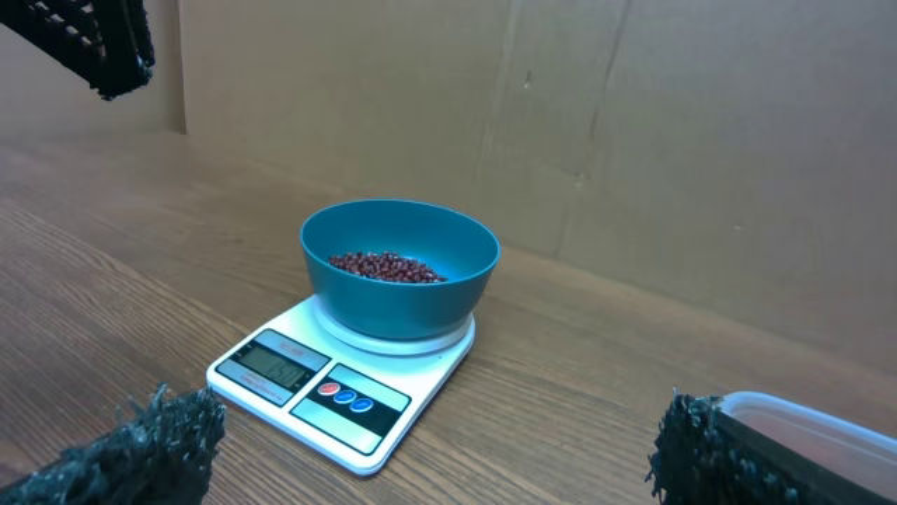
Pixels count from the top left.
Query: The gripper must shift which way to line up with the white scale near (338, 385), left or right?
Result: left
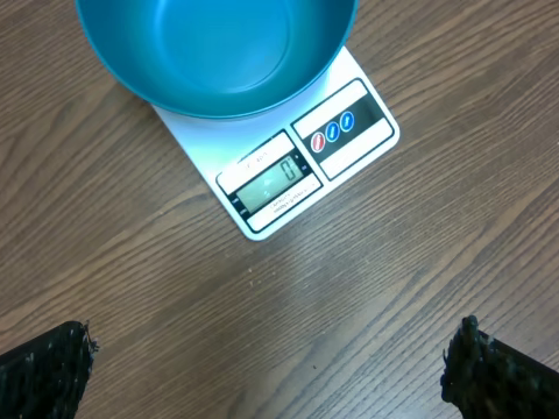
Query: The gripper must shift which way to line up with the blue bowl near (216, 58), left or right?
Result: left
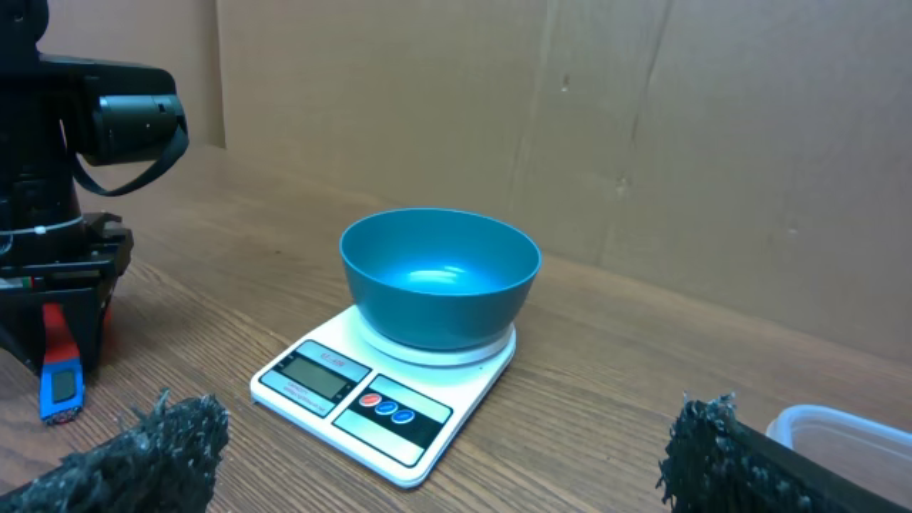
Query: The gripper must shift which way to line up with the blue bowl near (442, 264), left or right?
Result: left
